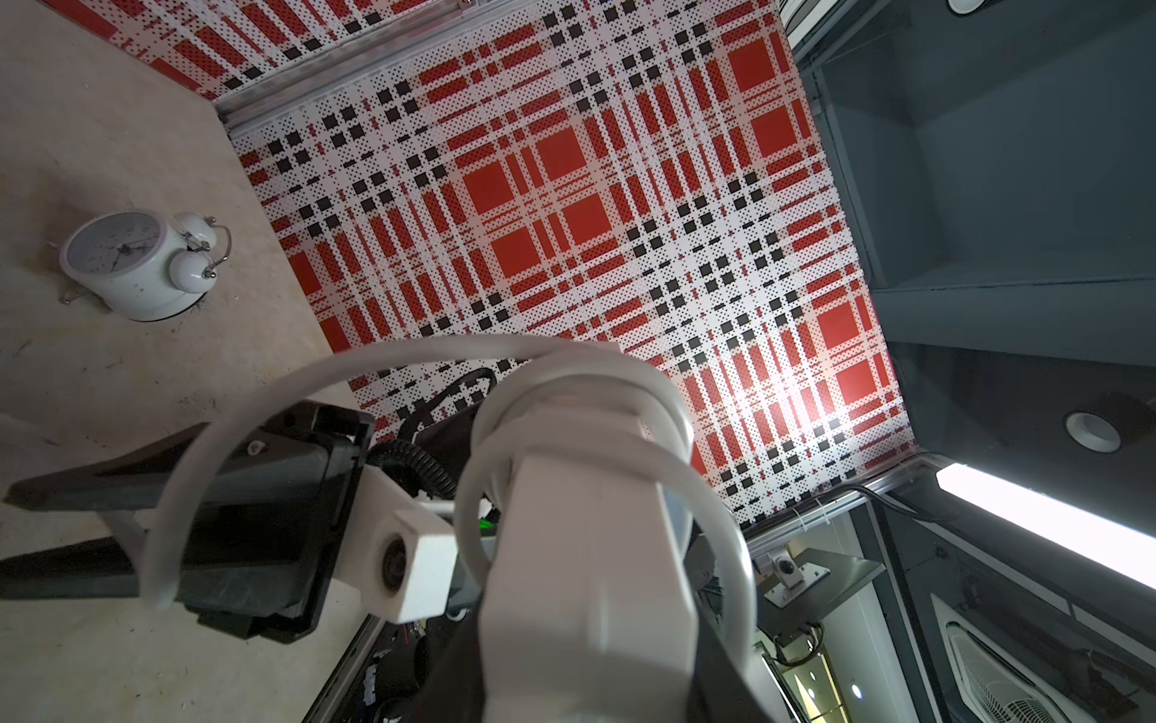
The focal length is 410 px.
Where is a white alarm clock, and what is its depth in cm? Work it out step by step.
Location: (142, 262)
Endpoints: (139, 320), (148, 211)
Size in pixels = √((148 - 139)² + (320 - 211)²) = 109 px
Actual size ≈ 8.8 cm
Distance = focal length · actual size / size in pixels = 410 · 8.8 / 109 = 33.1 cm
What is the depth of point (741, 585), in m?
0.084
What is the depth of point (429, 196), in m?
0.719
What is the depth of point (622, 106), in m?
0.723
